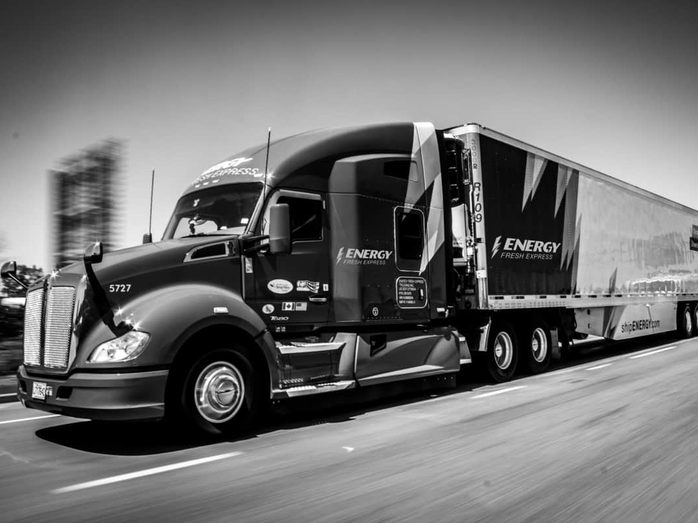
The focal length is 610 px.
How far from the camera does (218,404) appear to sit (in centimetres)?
584

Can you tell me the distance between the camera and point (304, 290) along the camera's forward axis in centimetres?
697

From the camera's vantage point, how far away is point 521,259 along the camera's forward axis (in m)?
10.2

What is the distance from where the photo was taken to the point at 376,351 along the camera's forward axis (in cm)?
758

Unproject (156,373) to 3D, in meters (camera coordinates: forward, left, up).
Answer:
(5.40, 1.70, -0.99)

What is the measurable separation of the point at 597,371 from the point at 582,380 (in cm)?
130

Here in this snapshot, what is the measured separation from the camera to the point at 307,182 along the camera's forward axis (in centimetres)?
718

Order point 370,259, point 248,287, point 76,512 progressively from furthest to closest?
1. point 370,259
2. point 248,287
3. point 76,512

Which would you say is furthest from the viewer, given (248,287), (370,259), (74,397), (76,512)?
(370,259)

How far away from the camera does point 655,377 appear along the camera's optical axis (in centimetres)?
942

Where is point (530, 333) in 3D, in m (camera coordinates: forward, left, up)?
(10.59, -3.20, -1.27)

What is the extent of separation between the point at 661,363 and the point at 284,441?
8534 millimetres

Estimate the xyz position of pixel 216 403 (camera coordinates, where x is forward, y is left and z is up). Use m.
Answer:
(5.83, 1.26, -1.35)

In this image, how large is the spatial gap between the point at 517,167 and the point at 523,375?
143 inches

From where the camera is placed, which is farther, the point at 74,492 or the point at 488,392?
the point at 488,392

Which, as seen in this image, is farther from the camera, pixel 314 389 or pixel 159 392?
pixel 314 389

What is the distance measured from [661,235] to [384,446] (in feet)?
44.8

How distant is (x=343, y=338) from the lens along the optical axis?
7.25 meters

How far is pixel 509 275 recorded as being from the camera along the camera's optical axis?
9.90 m

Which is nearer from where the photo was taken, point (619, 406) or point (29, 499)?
point (29, 499)

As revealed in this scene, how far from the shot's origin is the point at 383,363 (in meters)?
7.63

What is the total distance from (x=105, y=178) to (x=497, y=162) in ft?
34.8

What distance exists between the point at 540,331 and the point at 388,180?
4.73 m
